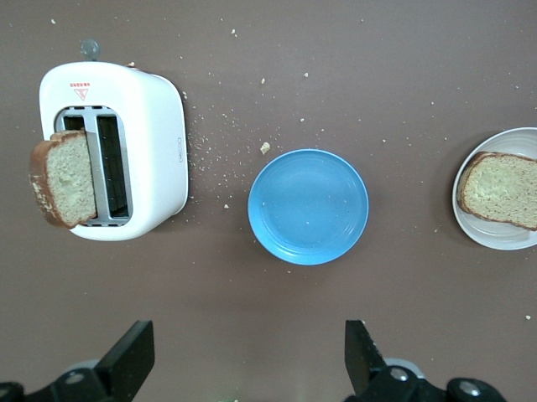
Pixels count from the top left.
Which side should I shove the white toaster from, left or right, so it slides out of the frame across the closer side edge? Right.
Nudging the white toaster so it sits nearer the image's vertical centre line means moving it which way, left or right? Right.
Which vertical line of a 3x3 composition grid lies closer to the beige plate at (495, 244): right or left? Right.
